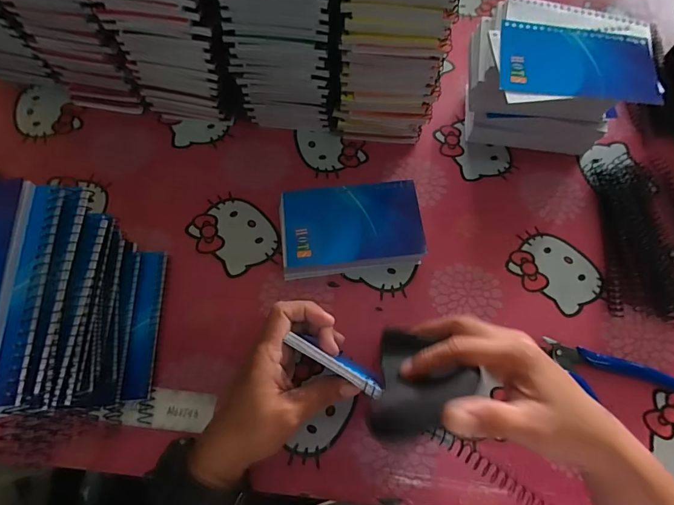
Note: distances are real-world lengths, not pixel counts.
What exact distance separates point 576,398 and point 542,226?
212mm

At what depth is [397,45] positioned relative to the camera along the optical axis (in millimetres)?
334

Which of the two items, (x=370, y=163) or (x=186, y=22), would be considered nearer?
(x=186, y=22)

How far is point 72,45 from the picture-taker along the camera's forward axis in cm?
39.3

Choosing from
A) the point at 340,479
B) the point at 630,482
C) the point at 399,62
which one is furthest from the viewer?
the point at 399,62

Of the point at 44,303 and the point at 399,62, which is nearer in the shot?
the point at 44,303

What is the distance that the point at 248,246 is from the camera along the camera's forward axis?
1.270 ft

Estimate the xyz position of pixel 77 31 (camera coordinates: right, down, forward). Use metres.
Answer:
(-0.245, -0.209, 0.376)

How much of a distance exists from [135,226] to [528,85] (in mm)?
383

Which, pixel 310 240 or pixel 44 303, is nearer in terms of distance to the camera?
pixel 44 303

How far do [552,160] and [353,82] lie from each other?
9.58 inches

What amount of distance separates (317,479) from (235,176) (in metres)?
0.298

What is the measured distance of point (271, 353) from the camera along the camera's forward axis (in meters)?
0.268

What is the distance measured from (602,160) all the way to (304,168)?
32.2cm

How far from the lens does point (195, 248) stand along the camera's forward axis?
1.260 feet

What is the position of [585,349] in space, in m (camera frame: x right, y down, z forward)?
(0.223, 0.087, 0.341)

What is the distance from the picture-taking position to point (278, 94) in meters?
0.403

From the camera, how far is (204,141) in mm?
437

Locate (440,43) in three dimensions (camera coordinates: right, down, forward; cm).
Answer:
(8.8, -17.8, 32.8)

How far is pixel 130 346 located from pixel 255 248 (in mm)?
137

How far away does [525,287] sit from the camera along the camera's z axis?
0.369m

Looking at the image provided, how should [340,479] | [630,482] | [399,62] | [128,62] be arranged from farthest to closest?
[128,62], [399,62], [340,479], [630,482]

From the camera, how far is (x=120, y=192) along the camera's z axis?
1.332 feet
